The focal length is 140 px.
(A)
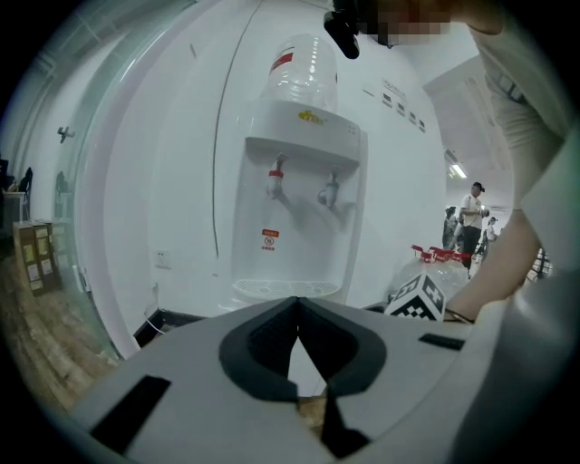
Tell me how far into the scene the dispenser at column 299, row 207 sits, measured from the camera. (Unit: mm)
288 mm
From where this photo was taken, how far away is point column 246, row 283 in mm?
268 mm
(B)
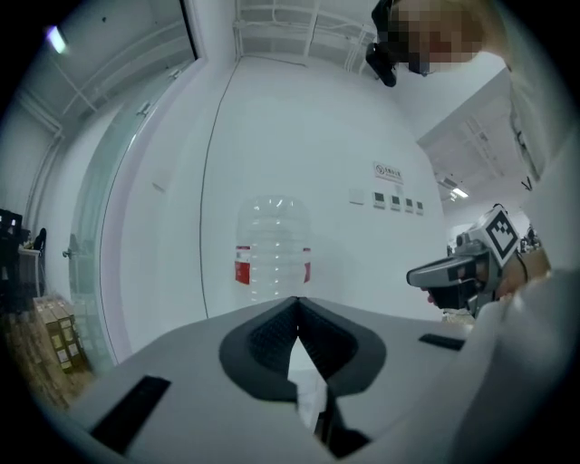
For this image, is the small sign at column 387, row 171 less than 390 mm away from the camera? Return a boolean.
false
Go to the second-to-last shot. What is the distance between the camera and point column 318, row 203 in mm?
294 mm
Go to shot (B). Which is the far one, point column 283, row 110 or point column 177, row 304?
point column 283, row 110
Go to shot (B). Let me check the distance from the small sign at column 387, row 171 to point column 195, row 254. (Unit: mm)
1181 mm
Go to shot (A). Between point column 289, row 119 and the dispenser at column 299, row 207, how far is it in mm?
185 mm
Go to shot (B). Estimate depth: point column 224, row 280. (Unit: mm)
537 mm
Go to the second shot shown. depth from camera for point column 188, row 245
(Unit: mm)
529 mm
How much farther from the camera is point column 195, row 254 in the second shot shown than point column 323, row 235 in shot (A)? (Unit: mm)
226 mm
